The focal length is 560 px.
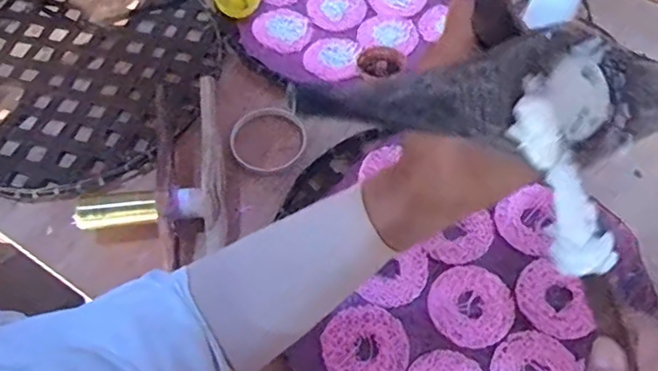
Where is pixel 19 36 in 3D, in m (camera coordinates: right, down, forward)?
(-0.422, -0.203, 0.766)

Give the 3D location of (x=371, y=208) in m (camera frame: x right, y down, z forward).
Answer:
(0.024, 0.013, 0.322)

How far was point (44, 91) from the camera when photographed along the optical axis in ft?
2.372

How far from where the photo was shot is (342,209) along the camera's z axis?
0.343 m

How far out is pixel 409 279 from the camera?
57.3 cm

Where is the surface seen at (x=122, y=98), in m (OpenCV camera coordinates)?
(-0.258, -0.109, 0.704)

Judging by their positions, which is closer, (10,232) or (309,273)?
(309,273)

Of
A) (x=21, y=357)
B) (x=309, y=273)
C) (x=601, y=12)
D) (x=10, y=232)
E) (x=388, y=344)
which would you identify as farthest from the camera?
(x=601, y=12)

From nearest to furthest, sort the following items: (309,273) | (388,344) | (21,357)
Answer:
1. (21,357)
2. (309,273)
3. (388,344)

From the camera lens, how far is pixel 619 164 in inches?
25.50

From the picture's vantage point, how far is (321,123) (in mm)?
677

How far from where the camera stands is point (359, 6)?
31.00 inches

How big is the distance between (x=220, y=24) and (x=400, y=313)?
1.496 feet

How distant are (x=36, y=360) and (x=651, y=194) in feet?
2.067

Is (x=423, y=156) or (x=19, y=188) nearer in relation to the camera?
(x=423, y=156)

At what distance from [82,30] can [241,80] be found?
24.7cm

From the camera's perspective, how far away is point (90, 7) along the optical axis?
0.806 metres

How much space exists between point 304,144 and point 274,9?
0.734 feet

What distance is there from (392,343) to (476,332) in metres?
0.083

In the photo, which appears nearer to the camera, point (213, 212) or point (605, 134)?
point (605, 134)

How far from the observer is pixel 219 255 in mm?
388

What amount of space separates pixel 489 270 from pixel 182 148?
376 mm

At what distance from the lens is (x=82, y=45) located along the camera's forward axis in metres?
0.767
